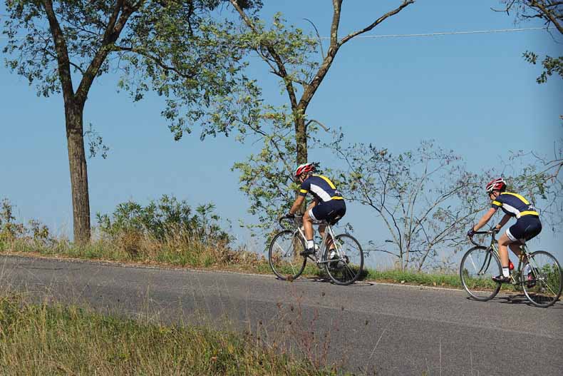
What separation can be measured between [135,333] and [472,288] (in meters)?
7.06

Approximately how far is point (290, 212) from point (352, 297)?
256cm

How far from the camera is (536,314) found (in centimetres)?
1073

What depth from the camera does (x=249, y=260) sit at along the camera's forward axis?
54.6 feet

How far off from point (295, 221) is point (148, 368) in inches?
310

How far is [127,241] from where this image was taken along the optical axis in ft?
60.0

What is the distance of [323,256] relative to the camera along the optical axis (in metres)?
13.8

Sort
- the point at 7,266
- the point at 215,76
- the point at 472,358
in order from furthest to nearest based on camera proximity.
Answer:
the point at 215,76 > the point at 7,266 > the point at 472,358

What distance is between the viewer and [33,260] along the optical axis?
57.3 ft

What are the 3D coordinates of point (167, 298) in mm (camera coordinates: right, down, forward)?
(-1787, 1726, 11320)

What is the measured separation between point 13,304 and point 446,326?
5.84 metres

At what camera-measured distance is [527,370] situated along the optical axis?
7.38 m

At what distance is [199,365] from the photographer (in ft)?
22.9

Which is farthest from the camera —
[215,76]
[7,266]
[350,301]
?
[215,76]

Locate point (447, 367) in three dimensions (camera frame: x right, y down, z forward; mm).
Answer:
(1682, 1823, 7355)

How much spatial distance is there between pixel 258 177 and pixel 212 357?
11455mm

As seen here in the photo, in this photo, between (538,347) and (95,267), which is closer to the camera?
(538,347)

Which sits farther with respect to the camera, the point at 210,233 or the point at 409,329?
the point at 210,233

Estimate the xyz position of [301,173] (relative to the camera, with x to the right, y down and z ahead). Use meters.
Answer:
(0.37, -0.27, 13.68)

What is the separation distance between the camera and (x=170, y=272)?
1512 centimetres

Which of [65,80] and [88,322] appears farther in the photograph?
[65,80]

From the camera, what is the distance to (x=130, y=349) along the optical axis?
296 inches

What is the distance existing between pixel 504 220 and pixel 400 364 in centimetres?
558
